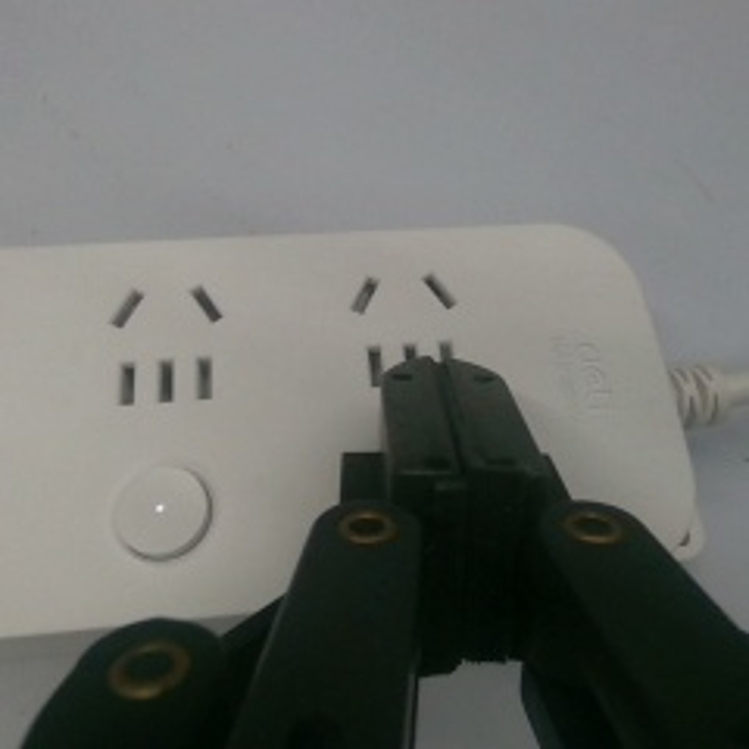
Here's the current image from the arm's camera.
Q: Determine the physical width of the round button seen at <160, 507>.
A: approx. 1.4cm
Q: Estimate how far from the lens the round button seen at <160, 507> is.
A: approx. 10.5cm
